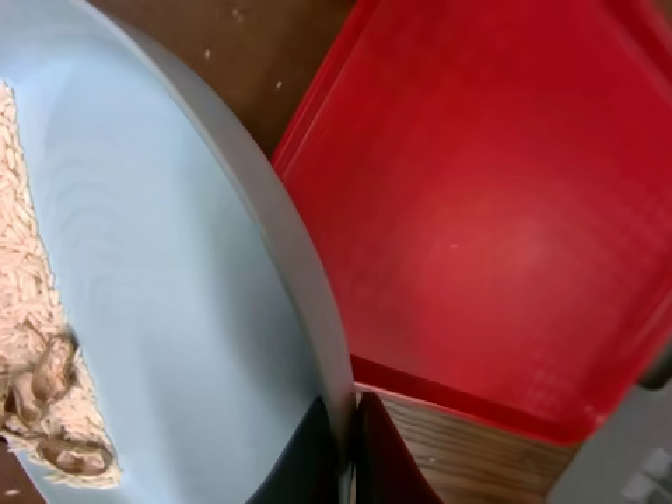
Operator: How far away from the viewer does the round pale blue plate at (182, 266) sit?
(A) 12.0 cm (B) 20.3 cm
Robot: (A) 12.0 cm
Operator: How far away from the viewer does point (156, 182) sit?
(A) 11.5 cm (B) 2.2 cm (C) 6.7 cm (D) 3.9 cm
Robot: (A) 11.5 cm
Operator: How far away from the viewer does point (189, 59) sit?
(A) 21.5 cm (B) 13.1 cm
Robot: (A) 21.5 cm
